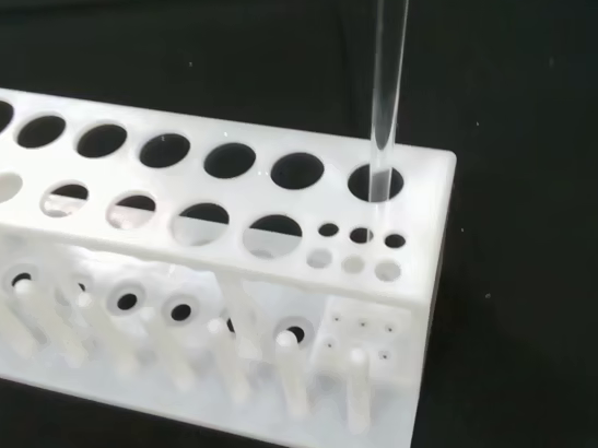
Pick the nearer of the white test tube rack located at (207, 266) and the spot at pixel (47, 102).
Answer:
The white test tube rack located at (207, 266)
Which one's further back, the spot at pixel (206, 73) or the spot at pixel (328, 333)?
Answer:
The spot at pixel (206, 73)
What's the as-the-crow-flies distance from the white test tube rack located at (207, 266) to the spot at pixel (445, 348), in millimeters?
Answer:
About 128 mm
How far does the camera sit from the spot at pixel (100, 74), in millimeters?
Answer:
About 441 mm
Estimate how far from the lens the spot at pixel (445, 348) is. [millimeters]
Answer:
About 308 mm
